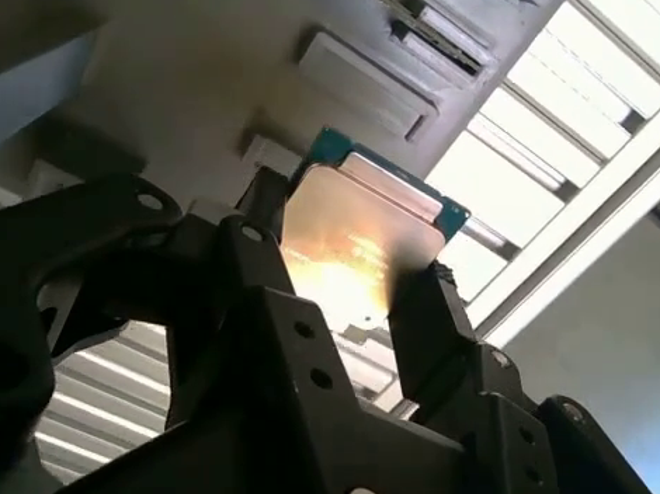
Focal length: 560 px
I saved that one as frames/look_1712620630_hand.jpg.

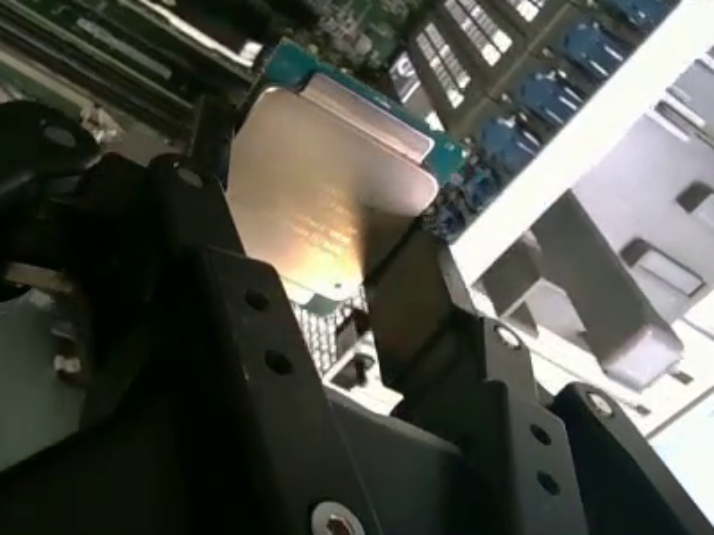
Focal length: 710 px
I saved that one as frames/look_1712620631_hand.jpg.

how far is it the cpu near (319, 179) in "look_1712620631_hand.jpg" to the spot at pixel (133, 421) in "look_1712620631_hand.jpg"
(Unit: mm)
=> 76
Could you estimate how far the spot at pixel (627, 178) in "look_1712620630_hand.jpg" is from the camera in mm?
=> 259
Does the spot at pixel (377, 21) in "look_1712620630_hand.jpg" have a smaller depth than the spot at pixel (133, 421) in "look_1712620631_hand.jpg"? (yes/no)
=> No
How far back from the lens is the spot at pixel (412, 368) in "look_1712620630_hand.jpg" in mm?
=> 132
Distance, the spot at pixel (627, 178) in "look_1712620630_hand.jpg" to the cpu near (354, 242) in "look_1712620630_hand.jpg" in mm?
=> 182
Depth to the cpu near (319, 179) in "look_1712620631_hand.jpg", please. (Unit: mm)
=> 141
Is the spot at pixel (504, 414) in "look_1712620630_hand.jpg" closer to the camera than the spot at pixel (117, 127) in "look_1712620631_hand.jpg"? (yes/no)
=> Yes
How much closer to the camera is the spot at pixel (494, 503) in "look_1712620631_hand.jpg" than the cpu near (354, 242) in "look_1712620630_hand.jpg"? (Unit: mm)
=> 56
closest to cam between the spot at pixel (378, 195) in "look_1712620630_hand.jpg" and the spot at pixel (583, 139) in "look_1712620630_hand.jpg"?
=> spot at pixel (378, 195) in "look_1712620630_hand.jpg"
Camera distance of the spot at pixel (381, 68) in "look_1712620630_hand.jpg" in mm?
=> 221
